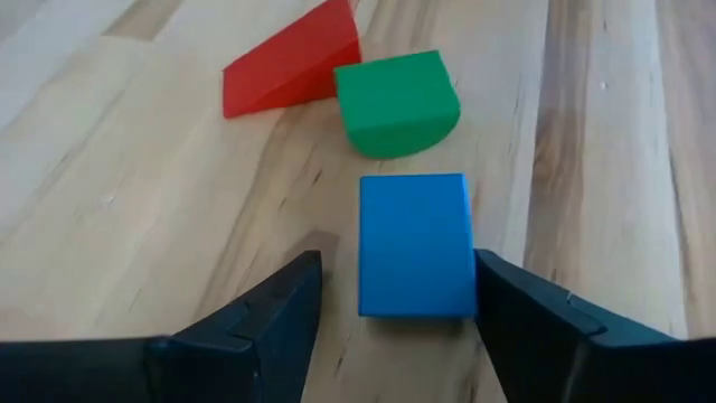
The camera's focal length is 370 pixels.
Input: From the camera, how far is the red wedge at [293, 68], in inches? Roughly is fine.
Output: 6 inches
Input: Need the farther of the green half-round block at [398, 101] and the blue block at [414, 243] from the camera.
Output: the green half-round block
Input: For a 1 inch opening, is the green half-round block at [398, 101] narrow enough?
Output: no
